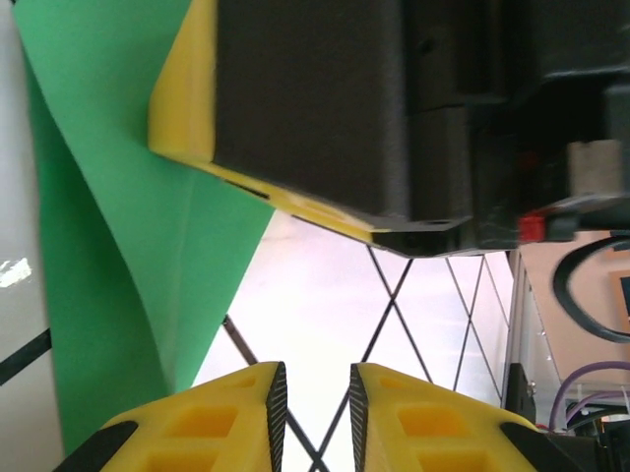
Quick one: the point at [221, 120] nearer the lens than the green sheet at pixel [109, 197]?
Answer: yes
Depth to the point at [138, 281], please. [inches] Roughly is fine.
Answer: 4 inches
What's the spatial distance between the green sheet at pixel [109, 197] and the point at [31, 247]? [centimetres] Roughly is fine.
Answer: 2 centimetres
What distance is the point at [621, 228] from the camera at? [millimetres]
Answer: 96 millimetres
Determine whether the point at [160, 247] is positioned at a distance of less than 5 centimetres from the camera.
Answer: no
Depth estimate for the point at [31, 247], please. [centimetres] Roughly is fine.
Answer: 9 centimetres
